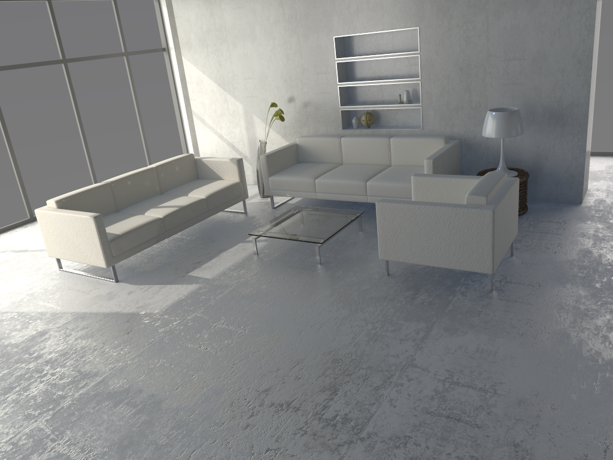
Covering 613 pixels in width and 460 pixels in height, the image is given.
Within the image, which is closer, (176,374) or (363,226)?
(176,374)

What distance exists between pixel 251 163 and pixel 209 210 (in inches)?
66.9

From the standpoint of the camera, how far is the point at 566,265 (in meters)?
3.76

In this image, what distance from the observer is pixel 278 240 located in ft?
15.9

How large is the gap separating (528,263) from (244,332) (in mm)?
2104

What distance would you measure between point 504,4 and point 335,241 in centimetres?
254

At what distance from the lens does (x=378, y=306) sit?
350 cm

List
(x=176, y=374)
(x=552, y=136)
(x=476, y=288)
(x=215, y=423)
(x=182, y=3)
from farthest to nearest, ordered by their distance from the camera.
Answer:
(x=182, y=3), (x=552, y=136), (x=476, y=288), (x=176, y=374), (x=215, y=423)

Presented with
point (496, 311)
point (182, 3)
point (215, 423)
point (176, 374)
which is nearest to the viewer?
point (215, 423)

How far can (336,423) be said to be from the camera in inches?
98.5

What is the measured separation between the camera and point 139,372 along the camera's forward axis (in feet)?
10.1

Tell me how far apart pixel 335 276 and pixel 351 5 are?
2.95 m

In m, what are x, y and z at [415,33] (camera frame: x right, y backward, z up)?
(1.09, -5.33, 1.97)

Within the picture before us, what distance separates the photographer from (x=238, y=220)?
5.51m

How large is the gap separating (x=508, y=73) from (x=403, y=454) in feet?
12.3

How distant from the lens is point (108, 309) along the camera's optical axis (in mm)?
3908

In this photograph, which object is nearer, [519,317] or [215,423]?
[215,423]

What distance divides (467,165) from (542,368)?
2941mm

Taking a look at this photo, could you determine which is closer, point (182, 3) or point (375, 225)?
point (375, 225)

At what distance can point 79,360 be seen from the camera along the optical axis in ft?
10.8

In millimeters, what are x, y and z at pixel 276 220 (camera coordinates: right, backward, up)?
(-267, -4781, 84)

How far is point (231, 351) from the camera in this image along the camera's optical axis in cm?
319

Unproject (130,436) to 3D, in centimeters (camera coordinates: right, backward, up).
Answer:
(-85, -258, -100)
